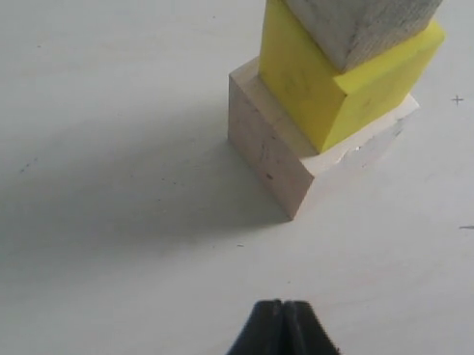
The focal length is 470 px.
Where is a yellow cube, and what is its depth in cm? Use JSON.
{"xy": [332, 103], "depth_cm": 21.4}
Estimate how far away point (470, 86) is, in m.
0.380
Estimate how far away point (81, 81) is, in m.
0.338
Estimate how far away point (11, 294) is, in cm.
28.7
